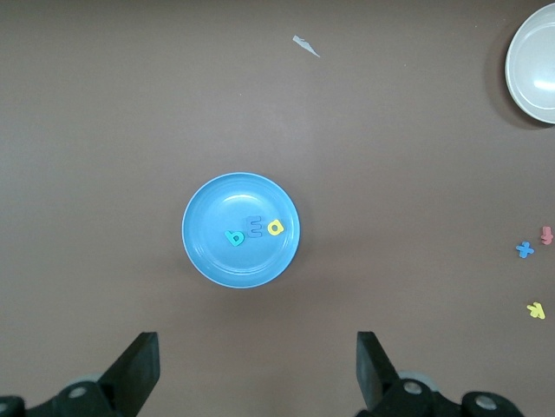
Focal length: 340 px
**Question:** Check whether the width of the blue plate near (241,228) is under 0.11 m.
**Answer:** No

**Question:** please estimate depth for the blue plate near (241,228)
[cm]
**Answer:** Approximately 58.3 cm

